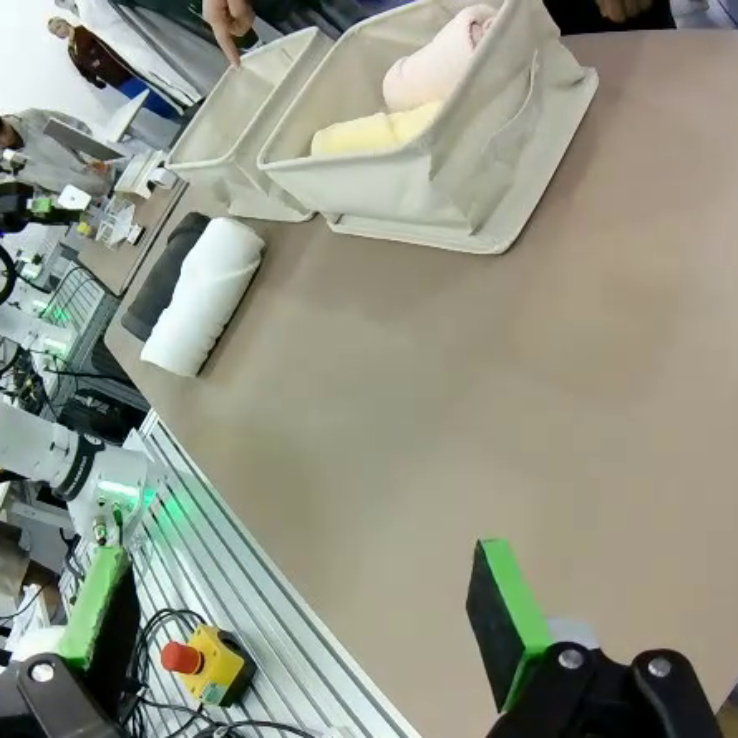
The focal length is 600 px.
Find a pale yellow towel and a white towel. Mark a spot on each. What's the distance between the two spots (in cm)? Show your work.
Pale yellow towel: pixel (380, 131), depth ≈ 54.0 cm
White towel: pixel (221, 264), depth ≈ 73.0 cm
Difference in the image plane ≈ 20.1 cm
Depth difference = 73.0 - 54.0 = 19.0 cm
Total distance = sqrt(difference in the image plane^2 + depth difference^2) = sqrt(20.1^2 + 19.0^2) = 27.7 cm
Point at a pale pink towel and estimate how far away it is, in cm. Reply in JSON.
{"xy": [420, 78], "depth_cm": 49.9}
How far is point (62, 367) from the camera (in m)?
2.086
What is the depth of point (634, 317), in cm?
35.0
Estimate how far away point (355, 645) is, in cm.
41.7
